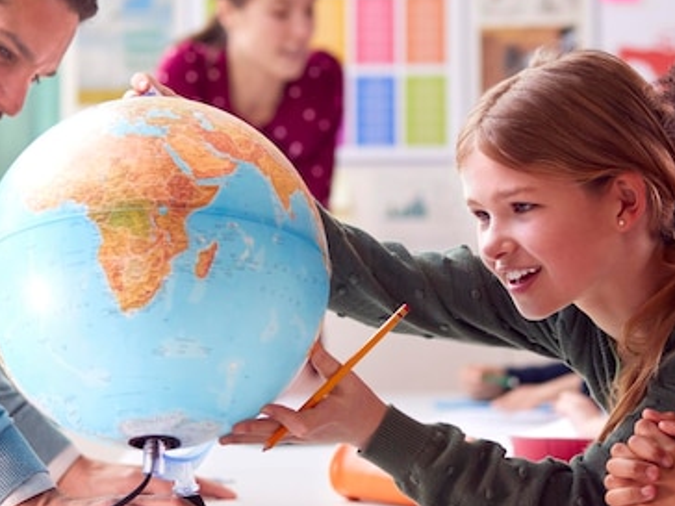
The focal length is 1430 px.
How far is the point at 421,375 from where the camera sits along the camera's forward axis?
4.27m

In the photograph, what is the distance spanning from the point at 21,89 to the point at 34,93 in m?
2.80

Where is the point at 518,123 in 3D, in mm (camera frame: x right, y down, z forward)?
(179, -128, 1413)

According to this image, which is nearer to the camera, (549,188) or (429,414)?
(549,188)

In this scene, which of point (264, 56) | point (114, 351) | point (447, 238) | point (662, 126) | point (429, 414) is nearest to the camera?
point (114, 351)

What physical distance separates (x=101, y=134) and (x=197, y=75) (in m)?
2.34

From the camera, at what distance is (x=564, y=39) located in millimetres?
4614

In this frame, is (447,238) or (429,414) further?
(447,238)

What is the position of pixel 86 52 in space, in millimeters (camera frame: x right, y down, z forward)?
(-801, -639, 4558)

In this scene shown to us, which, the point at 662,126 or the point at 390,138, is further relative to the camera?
the point at 390,138

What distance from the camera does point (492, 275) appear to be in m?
1.64

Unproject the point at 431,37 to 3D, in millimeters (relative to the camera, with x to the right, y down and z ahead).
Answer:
(301, -691, 4590)

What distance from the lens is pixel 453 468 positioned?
1350mm

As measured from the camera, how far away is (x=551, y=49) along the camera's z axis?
5.12ft

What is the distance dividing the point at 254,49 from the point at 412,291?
2.08m

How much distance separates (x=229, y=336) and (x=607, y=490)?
0.39 meters

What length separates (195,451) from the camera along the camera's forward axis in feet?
4.53

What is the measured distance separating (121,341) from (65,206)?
0.42 feet

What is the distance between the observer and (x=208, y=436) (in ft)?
4.28

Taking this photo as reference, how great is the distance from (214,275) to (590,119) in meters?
0.44

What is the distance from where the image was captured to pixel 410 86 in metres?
4.59

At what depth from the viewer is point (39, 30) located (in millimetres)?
1888

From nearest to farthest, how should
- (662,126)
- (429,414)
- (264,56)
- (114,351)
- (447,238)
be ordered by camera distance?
(114,351) → (662,126) → (429,414) → (264,56) → (447,238)
